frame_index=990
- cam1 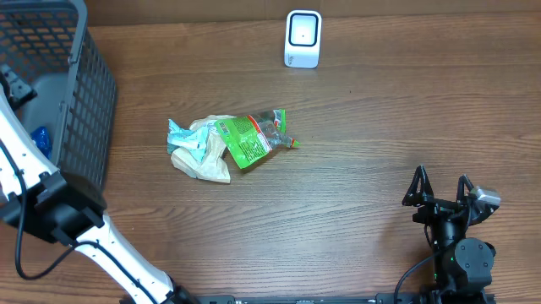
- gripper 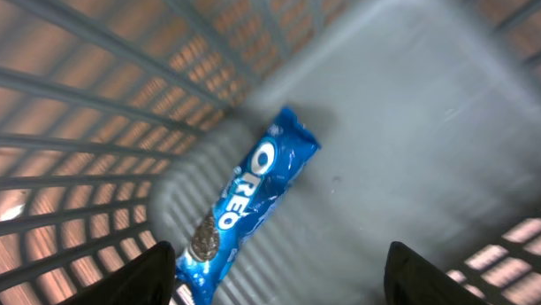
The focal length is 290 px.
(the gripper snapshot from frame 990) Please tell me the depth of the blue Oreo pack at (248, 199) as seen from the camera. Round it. The z-distance from the camera to the blue Oreo pack at (248, 199) is 25cm.
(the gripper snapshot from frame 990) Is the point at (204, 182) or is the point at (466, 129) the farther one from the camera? Ranking the point at (204, 182) and the point at (466, 129) by depth, the farther comes out as the point at (204, 182).
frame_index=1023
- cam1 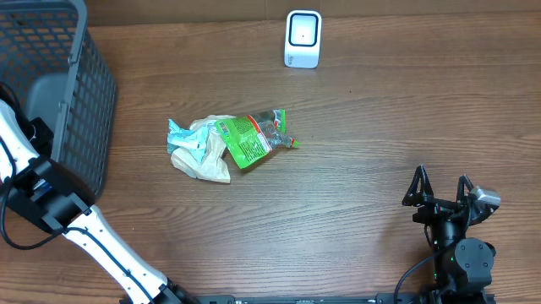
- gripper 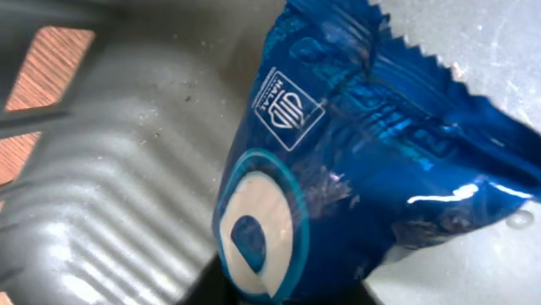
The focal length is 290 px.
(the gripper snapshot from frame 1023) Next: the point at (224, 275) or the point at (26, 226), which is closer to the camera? Of the point at (224, 275) and the point at (26, 226), the camera is closer to the point at (224, 275).
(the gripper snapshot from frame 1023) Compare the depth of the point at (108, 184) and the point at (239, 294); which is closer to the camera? Of the point at (239, 294) and the point at (108, 184), the one nearer the lens is the point at (239, 294).
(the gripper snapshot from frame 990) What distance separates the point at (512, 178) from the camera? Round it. Relative to the camera, the point at (512, 178) sits at a depth of 24cm.
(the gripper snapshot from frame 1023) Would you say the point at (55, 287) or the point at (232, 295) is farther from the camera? Between the point at (232, 295) and the point at (55, 287), the one that lies farther from the camera is the point at (55, 287).
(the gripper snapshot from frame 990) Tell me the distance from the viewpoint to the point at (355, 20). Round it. The distance from the camera to the point at (355, 20) comes out to 26cm.
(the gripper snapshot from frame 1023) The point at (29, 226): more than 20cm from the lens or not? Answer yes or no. No
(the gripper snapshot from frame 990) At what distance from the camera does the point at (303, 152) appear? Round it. The range from the camera to the point at (303, 152) is 25cm.
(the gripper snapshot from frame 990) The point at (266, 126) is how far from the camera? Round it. The distance from the camera to the point at (266, 126) comes out to 29cm.
